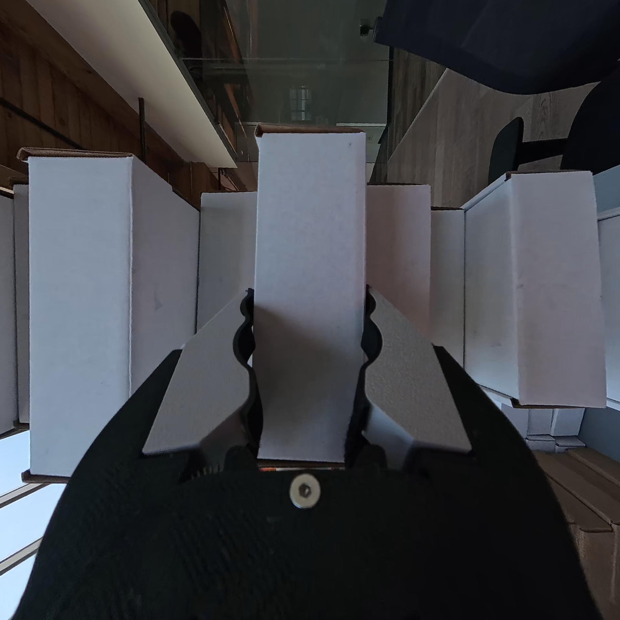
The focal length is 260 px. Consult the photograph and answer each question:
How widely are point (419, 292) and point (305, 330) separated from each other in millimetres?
96

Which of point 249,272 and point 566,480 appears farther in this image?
point 566,480

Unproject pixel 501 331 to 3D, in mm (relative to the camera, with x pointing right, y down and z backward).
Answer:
(130, 15, -176)

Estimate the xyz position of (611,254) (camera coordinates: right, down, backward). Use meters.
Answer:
(0.244, -0.045, -0.211)

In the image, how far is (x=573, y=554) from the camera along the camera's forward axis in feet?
0.149

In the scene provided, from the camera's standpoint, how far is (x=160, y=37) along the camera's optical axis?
2017 millimetres

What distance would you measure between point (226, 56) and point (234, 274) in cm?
527.8

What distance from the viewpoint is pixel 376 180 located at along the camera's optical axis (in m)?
4.757

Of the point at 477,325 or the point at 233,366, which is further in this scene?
the point at 477,325

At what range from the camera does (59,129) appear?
2.283 m

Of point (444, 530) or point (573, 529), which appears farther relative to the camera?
point (573, 529)

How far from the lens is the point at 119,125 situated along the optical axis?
9.777 feet

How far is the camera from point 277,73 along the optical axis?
145.19 inches

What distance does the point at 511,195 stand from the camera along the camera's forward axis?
0.557 ft

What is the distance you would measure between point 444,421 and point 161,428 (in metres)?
0.072

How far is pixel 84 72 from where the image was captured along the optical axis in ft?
7.488

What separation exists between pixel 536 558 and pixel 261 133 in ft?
0.524

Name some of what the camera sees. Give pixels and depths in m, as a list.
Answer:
- white box (308, 234): 0.119 m
